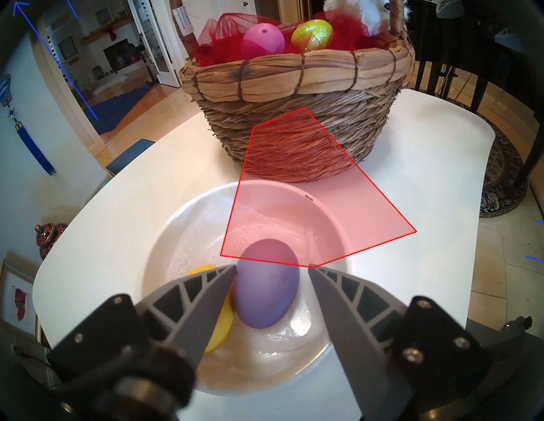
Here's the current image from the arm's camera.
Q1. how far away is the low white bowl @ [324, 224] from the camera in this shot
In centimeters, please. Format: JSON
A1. {"value_cm": 14.2}

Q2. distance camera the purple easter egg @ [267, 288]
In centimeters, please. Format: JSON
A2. {"value_cm": 10.9}

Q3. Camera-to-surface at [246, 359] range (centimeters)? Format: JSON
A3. {"value_cm": 12.0}

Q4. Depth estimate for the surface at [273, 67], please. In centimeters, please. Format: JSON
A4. {"value_cm": 12.7}

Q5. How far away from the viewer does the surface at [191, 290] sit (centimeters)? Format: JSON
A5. {"value_cm": 8.8}

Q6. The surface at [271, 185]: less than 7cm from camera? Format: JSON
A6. {"value": false}

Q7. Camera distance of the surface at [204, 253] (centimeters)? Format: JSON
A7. {"value_cm": 17.2}

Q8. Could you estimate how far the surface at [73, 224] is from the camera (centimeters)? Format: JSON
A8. {"value_cm": 24.6}

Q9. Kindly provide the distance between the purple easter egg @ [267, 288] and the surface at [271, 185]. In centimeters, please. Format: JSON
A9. {"value_cm": 7.9}

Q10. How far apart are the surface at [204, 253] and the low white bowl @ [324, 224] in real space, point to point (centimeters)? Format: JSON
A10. {"value_cm": 10.1}

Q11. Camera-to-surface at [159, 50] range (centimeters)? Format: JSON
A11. {"value_cm": 268.0}

